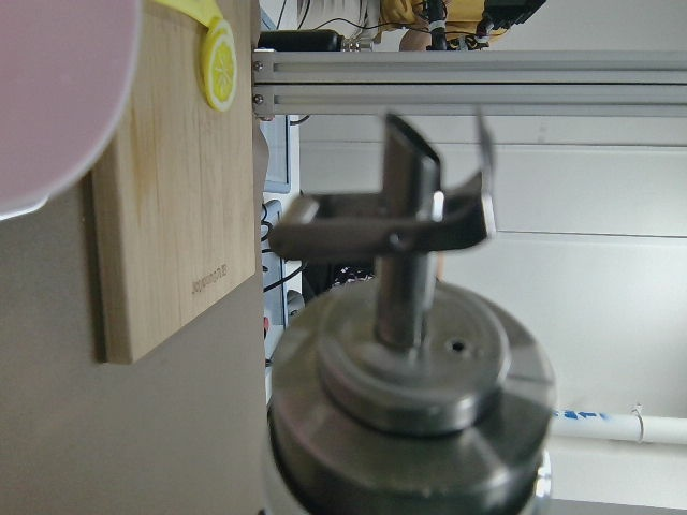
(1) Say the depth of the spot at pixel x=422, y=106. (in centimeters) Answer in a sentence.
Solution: I'd say 51.4 cm.
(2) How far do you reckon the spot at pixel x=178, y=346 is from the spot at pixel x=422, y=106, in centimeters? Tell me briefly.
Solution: About 33.3 cm.
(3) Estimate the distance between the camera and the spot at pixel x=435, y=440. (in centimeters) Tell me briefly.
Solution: 14.0 cm, roughly.
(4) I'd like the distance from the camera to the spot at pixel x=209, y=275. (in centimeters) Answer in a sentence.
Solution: I'd estimate 39.9 cm.
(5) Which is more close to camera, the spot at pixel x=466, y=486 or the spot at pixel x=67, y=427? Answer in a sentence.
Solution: The nearer one is the spot at pixel x=466, y=486.
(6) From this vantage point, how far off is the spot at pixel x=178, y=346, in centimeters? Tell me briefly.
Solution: Roughly 38.7 cm.
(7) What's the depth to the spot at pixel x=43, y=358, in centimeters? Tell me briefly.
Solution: About 24.1 cm from the camera.
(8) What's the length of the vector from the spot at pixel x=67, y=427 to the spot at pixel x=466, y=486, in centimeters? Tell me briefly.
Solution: Somewhere around 22.2 cm.
